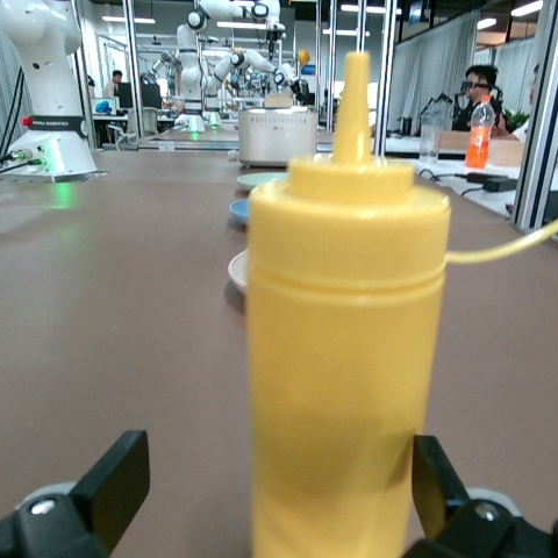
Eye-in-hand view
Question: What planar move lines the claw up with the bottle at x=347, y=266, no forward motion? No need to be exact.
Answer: That's 2 cm right and 7 cm up.

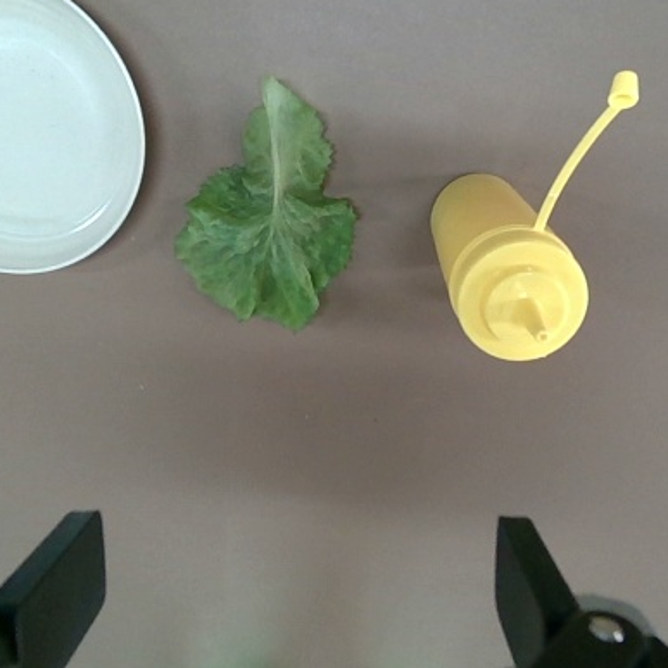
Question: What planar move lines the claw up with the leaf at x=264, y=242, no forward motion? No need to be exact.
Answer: That's 5 cm left and 6 cm up.

